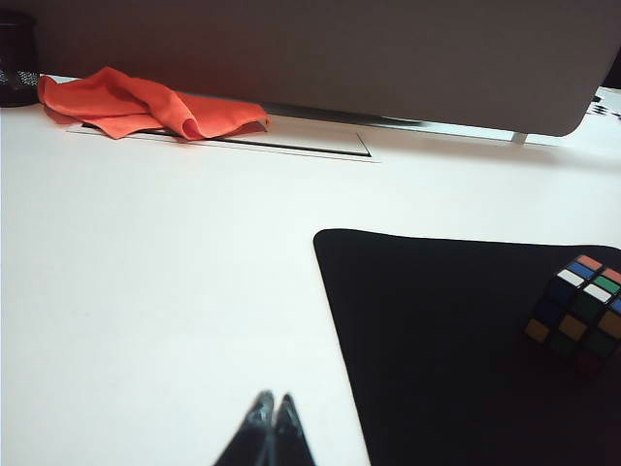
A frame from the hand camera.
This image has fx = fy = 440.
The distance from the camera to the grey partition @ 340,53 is 25.8 inches.
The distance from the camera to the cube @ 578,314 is 12.2 inches.
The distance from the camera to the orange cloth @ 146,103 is 23.2 inches.
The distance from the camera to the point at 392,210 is 19.5 inches.
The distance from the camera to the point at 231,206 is 17.4 inches.
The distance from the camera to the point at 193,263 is 14.0 inches.
